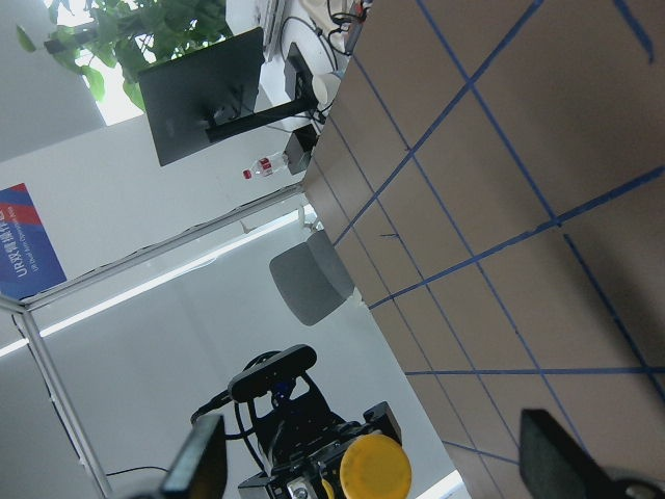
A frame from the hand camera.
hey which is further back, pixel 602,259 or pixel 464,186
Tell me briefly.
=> Pixel 464,186, I'd say.
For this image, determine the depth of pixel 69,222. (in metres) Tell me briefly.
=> Estimated at 2.664 metres.
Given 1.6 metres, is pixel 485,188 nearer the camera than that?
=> Yep.
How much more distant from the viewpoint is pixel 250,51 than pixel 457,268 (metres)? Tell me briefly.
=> 0.249 metres farther.
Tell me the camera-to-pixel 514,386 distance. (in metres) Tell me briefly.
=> Somewhere near 0.985 metres.
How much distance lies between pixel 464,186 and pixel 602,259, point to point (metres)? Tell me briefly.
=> roughly 0.264 metres
